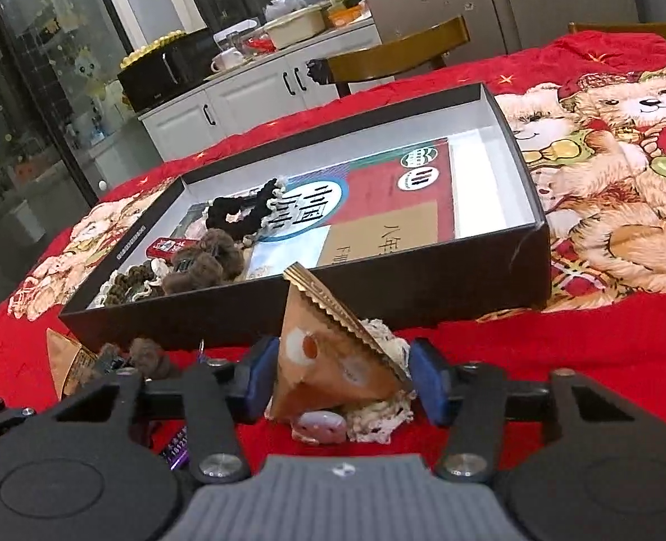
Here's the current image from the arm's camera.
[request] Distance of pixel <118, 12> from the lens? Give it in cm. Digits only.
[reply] 194.1
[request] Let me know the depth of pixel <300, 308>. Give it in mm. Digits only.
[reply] 135
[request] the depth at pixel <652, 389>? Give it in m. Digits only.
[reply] 0.115
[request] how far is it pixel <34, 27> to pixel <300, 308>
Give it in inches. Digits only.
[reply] 92.6
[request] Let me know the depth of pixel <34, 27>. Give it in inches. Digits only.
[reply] 57.0
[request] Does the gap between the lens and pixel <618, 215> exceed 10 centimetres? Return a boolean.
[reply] True
